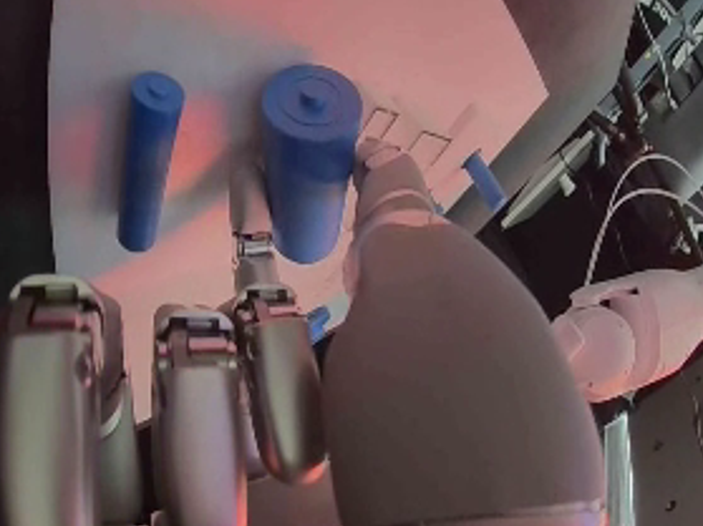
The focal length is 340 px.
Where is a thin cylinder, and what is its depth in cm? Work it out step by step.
Position in the image: (147, 159)
Edge pixels: (125, 249), (161, 73)
Size in the image = √((161 - 125)² + (249 - 73)²) = 180 px
Real size ≈ 4.8 cm
Distance = focal length · real size / size in the image = 340 · 4.8 / 180 = 9.1 cm
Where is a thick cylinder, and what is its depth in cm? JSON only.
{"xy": [308, 159], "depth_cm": 10.7}
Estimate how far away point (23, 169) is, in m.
0.076
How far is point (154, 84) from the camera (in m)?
0.076
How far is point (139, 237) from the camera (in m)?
0.101
